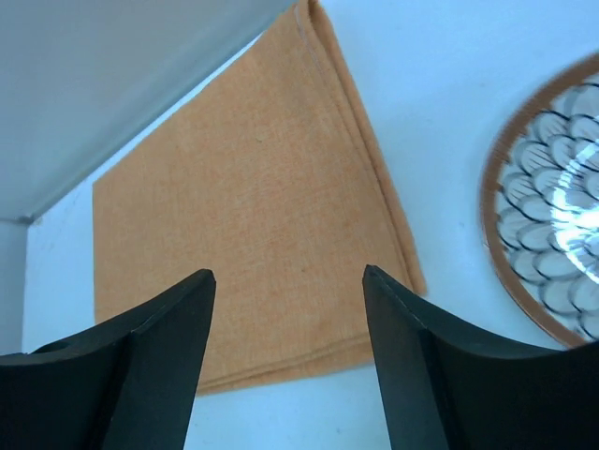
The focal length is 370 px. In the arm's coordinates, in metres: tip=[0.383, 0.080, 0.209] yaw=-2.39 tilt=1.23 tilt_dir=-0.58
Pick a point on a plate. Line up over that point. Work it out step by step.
Plate: pixel (539, 199)
Spot straight below the gripper: (427, 303)
Gap right in the picture ≈ 0.089 m
Gap up in the picture ≈ 0.063 m
Picture right, in the arm's axes = (cos(yaw), sin(yaw)) = (cos(-2.39), sin(-2.39)) = (-0.731, -0.683)
Picture up, in the arm's axes = (-sin(yaw), cos(yaw)) = (0.683, -0.731)
Move = gap right · picture right + gap up · picture up = 0.089 · (-0.731, -0.683) + 0.063 · (0.683, -0.731) = (-0.022, -0.107) m
New position = tip + move = (0.383, 0.080) + (-0.022, -0.107) = (0.361, -0.027) m
Length of the move = √((-0.022)² + (-0.107)²) = 0.109 m
Lined up before moving (within 0.02 m)? 0.109 ≥ 0.02, so no
